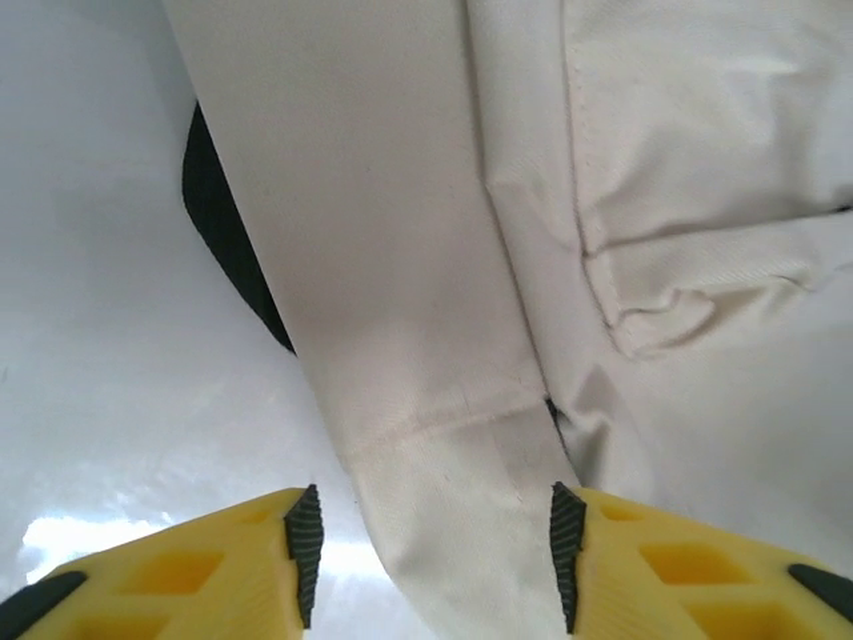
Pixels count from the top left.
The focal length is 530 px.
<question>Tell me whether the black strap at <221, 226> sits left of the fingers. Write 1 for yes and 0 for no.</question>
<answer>1</answer>
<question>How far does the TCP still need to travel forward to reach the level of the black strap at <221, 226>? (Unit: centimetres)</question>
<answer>around 6.0 centimetres</answer>
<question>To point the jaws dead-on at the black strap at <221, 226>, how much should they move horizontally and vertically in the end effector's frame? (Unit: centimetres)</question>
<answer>5.4 centimetres left, 3.4 centimetres up</answer>
